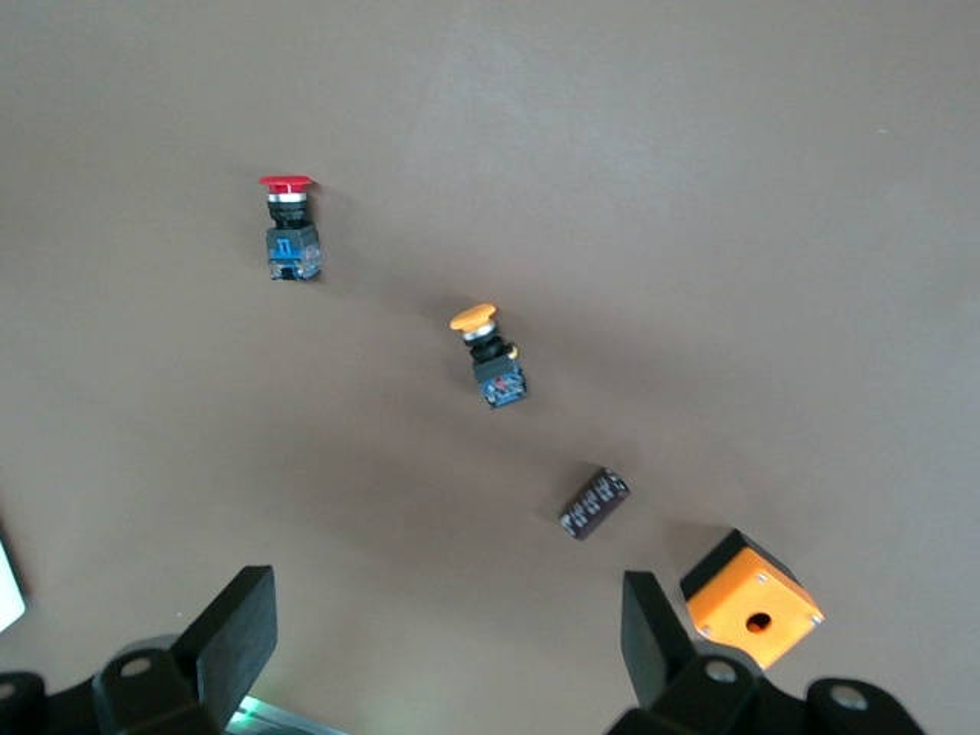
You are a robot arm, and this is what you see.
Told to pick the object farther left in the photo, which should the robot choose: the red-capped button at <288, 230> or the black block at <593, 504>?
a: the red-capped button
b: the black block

a

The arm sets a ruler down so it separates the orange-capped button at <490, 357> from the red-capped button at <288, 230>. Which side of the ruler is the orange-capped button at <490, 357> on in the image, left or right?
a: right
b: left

a

